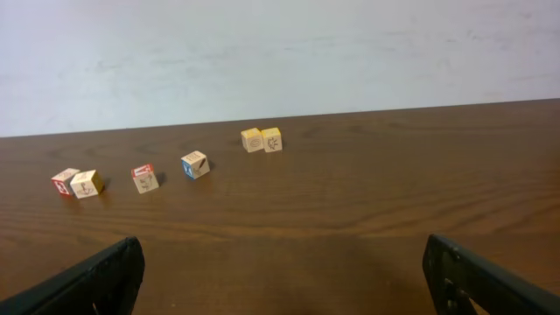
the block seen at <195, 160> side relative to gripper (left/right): left
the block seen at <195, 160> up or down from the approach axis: down
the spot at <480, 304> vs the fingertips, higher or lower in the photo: lower
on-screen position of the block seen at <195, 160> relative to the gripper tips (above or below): above
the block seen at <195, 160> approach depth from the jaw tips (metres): 0.317
